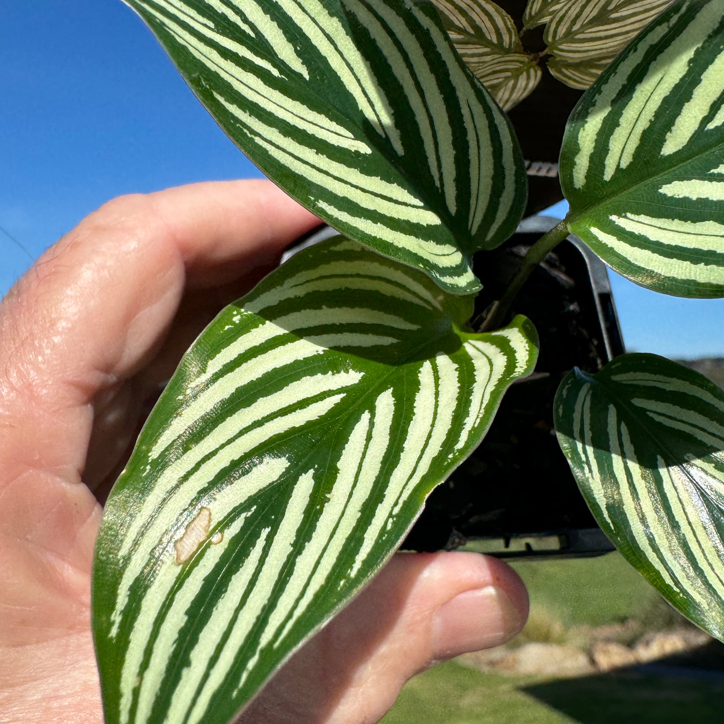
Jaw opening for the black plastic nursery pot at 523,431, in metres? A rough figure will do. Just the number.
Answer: 0.08
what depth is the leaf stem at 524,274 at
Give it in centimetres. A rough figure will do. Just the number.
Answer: 17
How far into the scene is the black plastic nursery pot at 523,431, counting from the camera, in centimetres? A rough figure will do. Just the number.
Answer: 21
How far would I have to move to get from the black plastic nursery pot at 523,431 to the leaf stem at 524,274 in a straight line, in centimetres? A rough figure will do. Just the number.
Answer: 6
